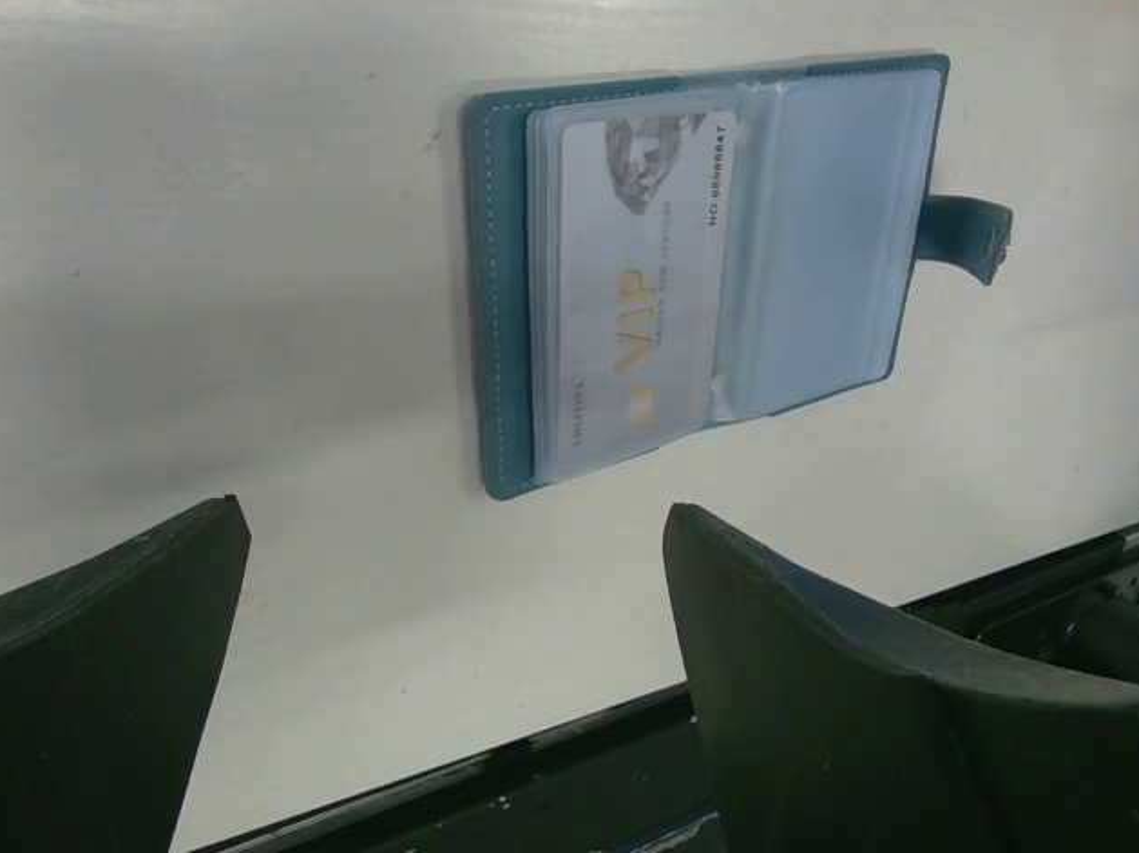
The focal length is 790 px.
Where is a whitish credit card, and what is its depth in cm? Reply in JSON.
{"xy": [643, 165], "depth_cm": 18.8}
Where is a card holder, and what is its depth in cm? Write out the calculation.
Location: (692, 277)
Edge pixels: (720, 73), (753, 417)
Size in pixels = √((753 − 720)² + (417 − 73)²) = 346 px
Actual size ≈ 10.0 cm
Distance = focal length × actual size ÷ size in pixels = 790 × 10.0 ÷ 346 = 22.8 cm
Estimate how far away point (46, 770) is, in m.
0.083
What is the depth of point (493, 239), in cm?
18.3
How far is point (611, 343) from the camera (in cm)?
20.4
